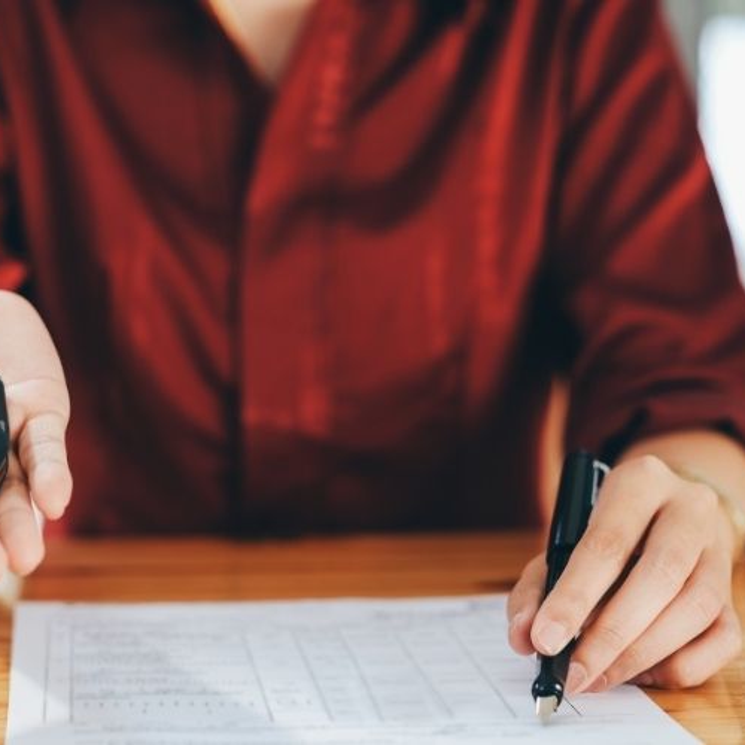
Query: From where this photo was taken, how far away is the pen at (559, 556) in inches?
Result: 32.6 inches
